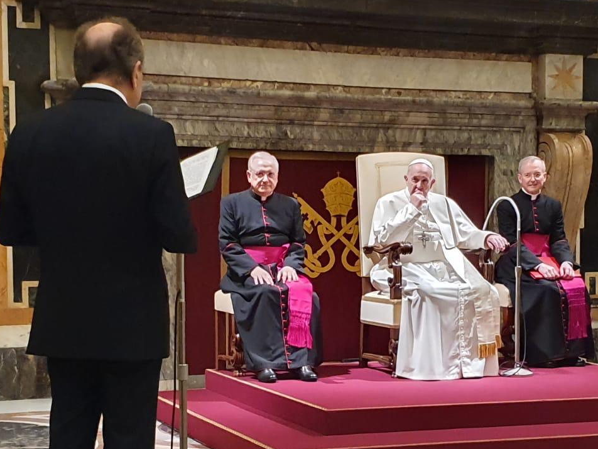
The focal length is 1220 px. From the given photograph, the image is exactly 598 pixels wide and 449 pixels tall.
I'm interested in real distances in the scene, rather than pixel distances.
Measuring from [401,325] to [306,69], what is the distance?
192cm

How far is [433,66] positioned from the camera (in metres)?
7.75

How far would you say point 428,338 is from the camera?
622cm

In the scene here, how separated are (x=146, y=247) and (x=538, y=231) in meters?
4.48

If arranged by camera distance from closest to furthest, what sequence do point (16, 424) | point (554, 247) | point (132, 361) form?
point (132, 361)
point (16, 424)
point (554, 247)

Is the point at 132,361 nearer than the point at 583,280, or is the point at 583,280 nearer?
the point at 132,361

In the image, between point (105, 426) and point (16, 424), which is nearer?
point (105, 426)

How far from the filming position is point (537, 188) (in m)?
7.12

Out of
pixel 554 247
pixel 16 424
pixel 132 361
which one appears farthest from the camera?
pixel 554 247

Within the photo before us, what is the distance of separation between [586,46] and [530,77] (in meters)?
0.41

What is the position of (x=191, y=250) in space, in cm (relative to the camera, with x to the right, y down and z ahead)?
(-26, 6, 300)

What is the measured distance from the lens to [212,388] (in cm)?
660

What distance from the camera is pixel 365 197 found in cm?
691

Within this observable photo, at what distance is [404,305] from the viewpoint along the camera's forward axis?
6.31m

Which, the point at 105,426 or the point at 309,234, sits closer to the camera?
the point at 105,426

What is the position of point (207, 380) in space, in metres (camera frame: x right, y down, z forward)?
(-0.50, 0.85, 6.65)

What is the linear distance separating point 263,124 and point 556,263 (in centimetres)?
192

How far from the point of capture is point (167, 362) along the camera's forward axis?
727 centimetres

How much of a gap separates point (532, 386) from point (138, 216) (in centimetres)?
345

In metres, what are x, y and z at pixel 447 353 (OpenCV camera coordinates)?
(0.76, 0.66, 6.24)

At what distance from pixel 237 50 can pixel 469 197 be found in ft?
6.09

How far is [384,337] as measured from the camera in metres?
7.62

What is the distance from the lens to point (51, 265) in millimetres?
2979
